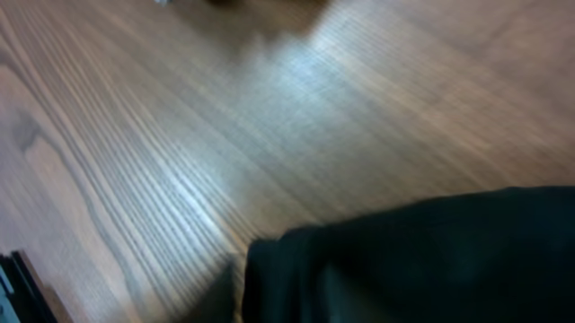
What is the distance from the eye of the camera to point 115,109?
0.886 feet

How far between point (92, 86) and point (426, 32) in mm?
295

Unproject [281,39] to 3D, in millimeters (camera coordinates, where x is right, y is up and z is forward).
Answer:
(-2, 87, 209)

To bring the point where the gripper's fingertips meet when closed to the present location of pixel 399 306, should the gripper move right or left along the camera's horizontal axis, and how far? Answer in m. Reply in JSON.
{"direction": "right", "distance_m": 0.067}

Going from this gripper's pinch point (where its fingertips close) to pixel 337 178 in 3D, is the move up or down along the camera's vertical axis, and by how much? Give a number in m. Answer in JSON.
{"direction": "up", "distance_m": 0.023}

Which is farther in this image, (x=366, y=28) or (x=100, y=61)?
(x=100, y=61)

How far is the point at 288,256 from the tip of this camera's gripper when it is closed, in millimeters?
97

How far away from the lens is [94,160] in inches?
10.96

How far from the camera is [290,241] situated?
7.64 inches

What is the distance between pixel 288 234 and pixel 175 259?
0.341 ft

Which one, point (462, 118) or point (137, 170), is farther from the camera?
point (137, 170)

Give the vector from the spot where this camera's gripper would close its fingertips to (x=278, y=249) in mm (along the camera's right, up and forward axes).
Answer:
(-4, -25, 99)

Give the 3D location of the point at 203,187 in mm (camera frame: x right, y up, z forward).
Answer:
(-64, -22, 230)

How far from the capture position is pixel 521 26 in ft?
0.515

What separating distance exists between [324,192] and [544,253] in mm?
117

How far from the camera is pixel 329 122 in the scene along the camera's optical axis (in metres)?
0.195

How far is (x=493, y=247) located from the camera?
152mm

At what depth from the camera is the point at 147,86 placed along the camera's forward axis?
25.6 cm

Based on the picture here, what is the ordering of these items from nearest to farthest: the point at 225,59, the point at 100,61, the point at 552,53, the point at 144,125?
the point at 552,53 < the point at 225,59 < the point at 144,125 < the point at 100,61

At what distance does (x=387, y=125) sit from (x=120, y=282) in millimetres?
261

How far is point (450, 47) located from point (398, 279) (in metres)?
0.140

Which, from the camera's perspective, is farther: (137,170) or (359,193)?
(137,170)

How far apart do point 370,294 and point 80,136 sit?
29.8 centimetres

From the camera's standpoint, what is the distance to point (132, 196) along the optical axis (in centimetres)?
25.8

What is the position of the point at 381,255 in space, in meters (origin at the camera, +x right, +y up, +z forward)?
(0.058, -0.057, 0.174)

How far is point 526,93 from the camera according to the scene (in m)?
0.155

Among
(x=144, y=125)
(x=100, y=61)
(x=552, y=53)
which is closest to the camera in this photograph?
(x=552, y=53)
